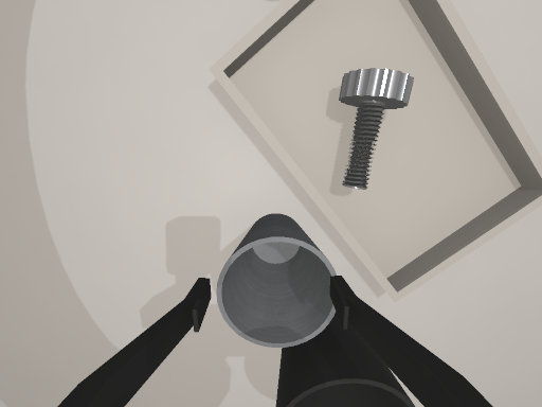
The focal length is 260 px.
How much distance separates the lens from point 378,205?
230 mm

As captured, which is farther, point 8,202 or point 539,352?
point 539,352

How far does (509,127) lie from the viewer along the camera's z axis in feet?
0.638

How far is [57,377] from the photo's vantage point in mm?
276

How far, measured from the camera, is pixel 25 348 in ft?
0.880

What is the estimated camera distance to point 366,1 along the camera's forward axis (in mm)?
195

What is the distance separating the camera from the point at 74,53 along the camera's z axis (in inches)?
8.14

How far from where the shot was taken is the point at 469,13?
0.654ft

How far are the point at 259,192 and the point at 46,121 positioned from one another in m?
0.191

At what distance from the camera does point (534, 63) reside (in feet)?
0.678

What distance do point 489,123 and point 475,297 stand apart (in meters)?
0.165

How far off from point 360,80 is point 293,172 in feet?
0.252

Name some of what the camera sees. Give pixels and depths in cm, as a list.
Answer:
- cup [276, 285]: 21.1 cm
- bolt [371, 103]: 18.1 cm
- tray [425, 148]: 21.9 cm

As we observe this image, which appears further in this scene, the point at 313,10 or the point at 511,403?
the point at 511,403

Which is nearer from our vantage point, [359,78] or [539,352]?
[359,78]

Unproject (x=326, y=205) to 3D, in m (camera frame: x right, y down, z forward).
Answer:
(0.045, 0.001, 0.206)

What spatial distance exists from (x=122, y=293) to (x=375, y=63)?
30.8 cm

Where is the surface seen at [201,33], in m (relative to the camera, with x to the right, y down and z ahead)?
(-0.055, -0.134, 0.203)
